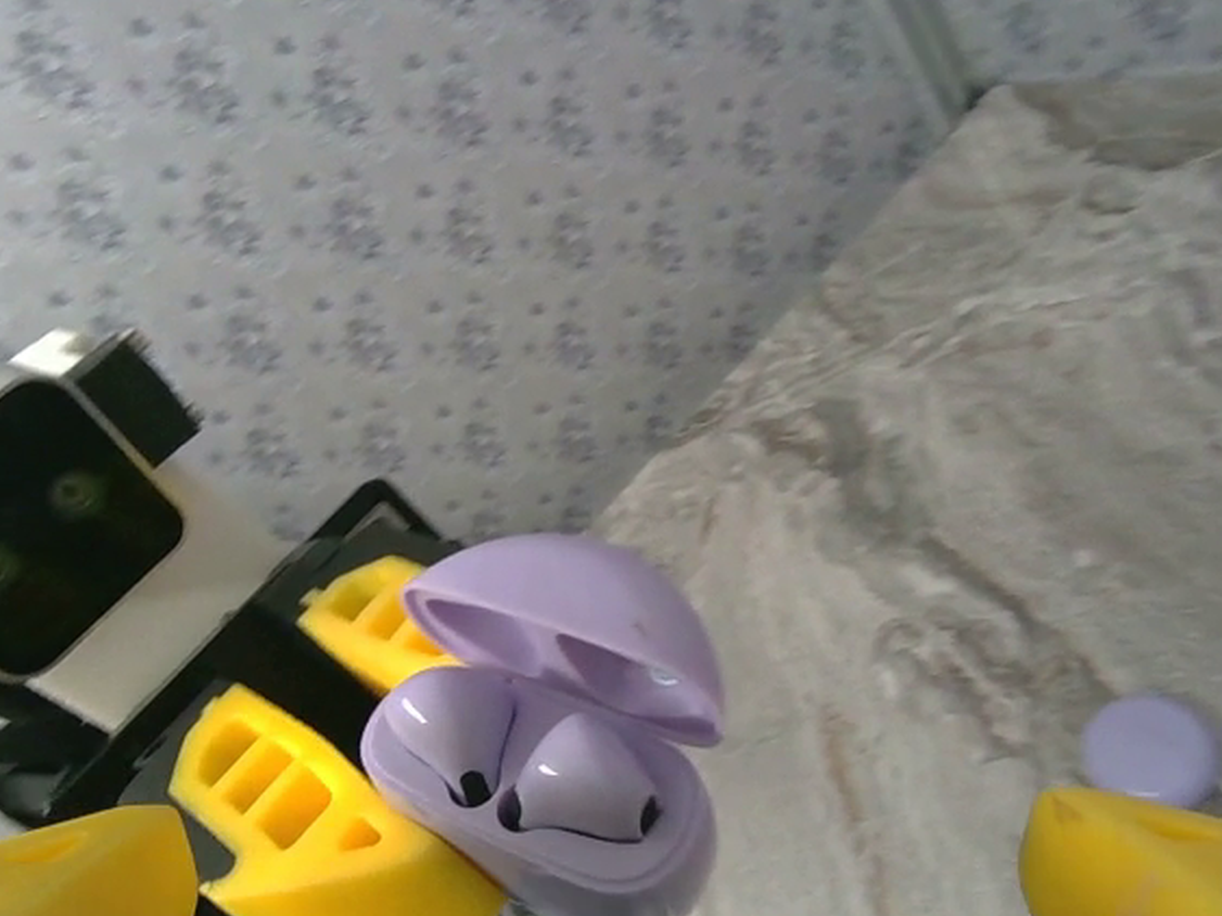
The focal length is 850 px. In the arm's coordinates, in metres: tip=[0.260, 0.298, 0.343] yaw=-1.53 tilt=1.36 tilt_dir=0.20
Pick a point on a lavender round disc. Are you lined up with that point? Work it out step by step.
Lavender round disc: pixel (1153, 745)
Going straight down, the gripper lands at: (631, 851)
Error right in the picture ≈ 0.052 m
Error up in the picture ≈ 0.147 m
Picture right, in the arm's axes = (cos(yaw), sin(yaw)) = (cos(-1.53), sin(-1.53)) = (0.041, -0.999)
Picture up, in the arm's axes = (-sin(yaw), cos(yaw)) = (0.999, 0.041)
Move = error right * picture right + error up * picture up = 0.052 * (0.041, -0.999) + 0.147 * (0.999, 0.041) = (0.149, -0.046) m
Goal = tip + move = (0.260, 0.298) + (0.149, -0.046) = (0.409, 0.252) m
Distance to move = sqrt(0.149^2 + (-0.046)^2) = 0.156 m
Lined up (within 0.02 m)? 0.156 >= 0.02, so no
